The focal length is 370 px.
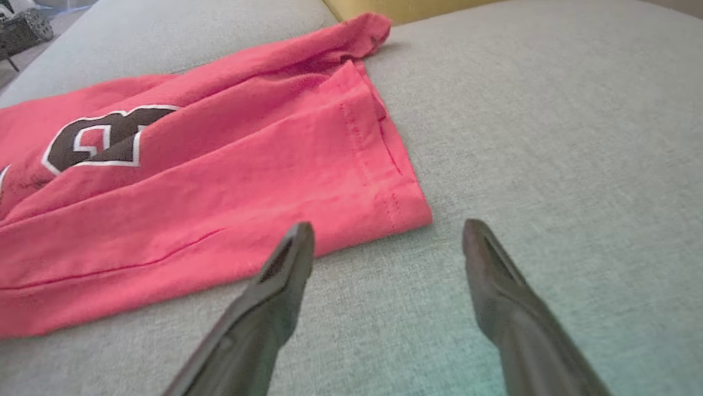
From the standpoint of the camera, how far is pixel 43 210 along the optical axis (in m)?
0.19

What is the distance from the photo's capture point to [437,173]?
0.19 metres

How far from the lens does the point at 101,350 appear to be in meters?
0.16

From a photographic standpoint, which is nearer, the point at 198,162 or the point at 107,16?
the point at 198,162

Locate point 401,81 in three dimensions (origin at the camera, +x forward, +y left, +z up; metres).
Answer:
(0.271, -0.037, 0.085)

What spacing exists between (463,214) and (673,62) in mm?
203

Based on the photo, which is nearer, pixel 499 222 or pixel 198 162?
pixel 499 222

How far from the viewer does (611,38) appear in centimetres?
27.3

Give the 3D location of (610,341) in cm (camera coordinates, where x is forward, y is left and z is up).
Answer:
(12.4, -9.2, -5.1)

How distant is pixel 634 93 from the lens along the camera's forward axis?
0.21 m

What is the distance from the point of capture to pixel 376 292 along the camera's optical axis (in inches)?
6.01

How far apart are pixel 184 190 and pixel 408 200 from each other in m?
0.11

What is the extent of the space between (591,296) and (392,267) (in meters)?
0.08

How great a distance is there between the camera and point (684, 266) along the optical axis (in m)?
0.14

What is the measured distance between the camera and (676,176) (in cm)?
16.4

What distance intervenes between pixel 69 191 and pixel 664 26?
1.413ft

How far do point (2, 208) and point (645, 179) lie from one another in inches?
12.34

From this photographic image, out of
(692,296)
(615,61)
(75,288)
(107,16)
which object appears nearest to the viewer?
(692,296)

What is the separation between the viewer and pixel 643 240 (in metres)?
0.15

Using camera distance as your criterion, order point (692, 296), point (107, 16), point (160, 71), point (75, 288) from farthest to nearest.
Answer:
point (107, 16) > point (160, 71) > point (75, 288) > point (692, 296)

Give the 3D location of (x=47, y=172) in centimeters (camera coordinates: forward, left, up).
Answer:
(19.8, 15.4, 1.3)

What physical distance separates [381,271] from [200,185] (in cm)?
10.2

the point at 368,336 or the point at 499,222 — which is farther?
the point at 499,222
